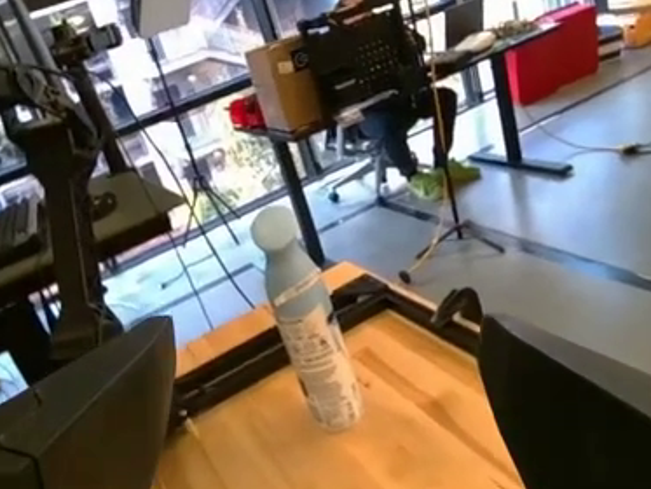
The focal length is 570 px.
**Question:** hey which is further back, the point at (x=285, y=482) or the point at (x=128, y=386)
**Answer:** The point at (x=285, y=482)

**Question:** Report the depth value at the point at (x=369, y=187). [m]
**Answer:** 3.91 m

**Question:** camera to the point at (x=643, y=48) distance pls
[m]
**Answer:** 4.89 m

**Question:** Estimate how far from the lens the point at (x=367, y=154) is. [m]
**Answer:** 3.78 m

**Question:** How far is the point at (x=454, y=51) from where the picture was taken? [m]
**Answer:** 2.80 m

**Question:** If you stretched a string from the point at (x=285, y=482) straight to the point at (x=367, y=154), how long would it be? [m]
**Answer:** 3.34 m

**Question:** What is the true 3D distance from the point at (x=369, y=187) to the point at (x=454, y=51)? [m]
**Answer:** 1.28 m

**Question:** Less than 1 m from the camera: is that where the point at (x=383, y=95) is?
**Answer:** No

